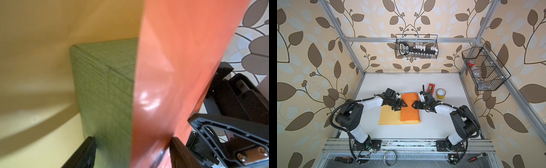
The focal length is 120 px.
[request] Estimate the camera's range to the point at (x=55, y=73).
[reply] Roughly 3.2 in from the viewpoint.
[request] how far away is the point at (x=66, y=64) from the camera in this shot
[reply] Depth: 3.3 in.
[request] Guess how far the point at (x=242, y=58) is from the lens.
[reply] It's about 20.9 in away.
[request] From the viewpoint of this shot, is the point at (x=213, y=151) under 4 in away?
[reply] No
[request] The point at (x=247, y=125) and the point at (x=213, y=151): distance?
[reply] About 2.2 in apart.
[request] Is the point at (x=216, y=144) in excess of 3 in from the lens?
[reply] Yes
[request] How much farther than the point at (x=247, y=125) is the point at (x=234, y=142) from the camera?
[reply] About 0.8 in.
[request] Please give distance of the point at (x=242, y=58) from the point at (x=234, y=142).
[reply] 22.2 in or so.
